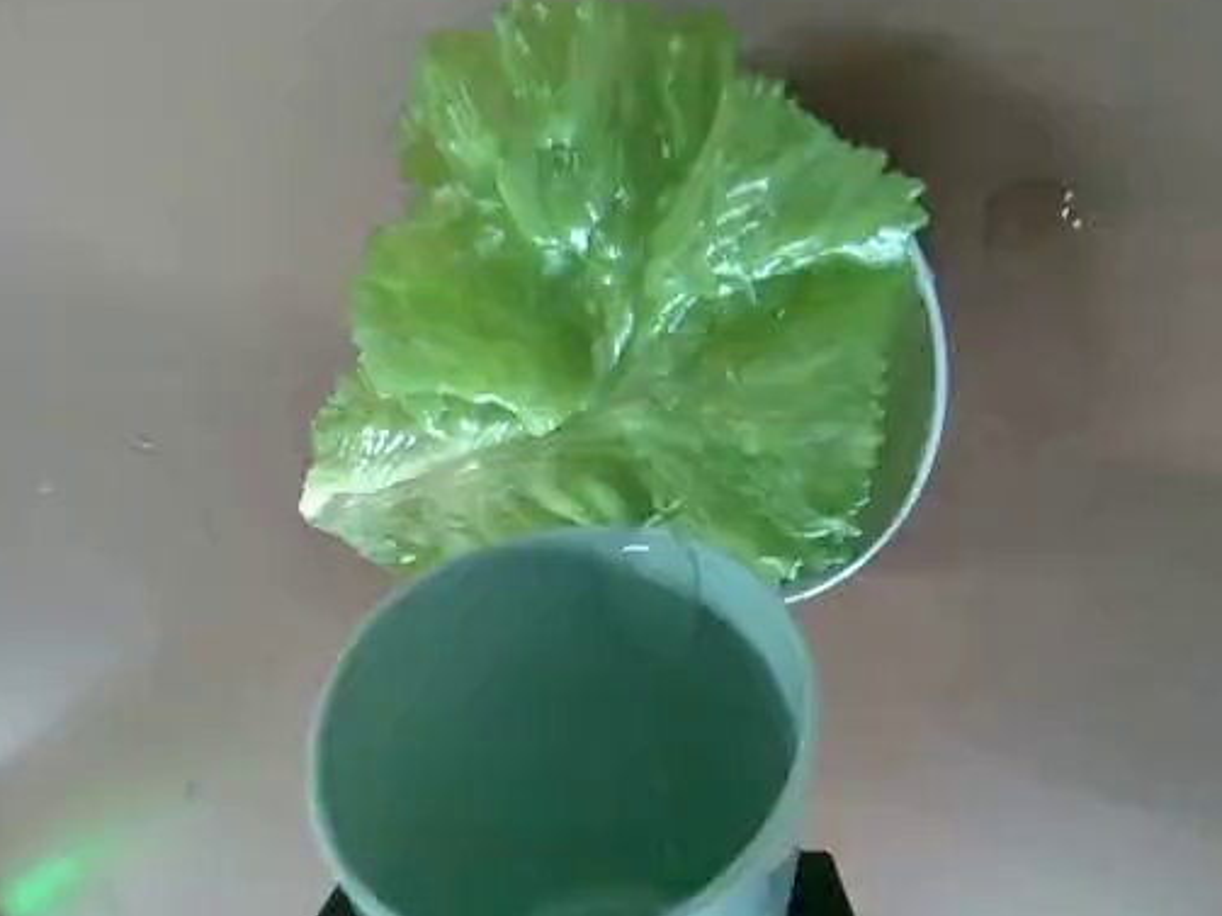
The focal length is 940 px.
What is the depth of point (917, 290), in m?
0.173
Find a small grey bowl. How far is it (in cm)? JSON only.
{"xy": [917, 423], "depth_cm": 18.4}
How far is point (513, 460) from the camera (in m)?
0.224
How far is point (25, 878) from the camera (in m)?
0.656
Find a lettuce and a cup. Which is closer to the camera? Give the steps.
Lettuce: at (635, 309), depth ≈ 19.3 cm
Cup: at (559, 754), depth ≈ 17.0 cm
Comparison: 17.0 < 19.3
Closer: cup
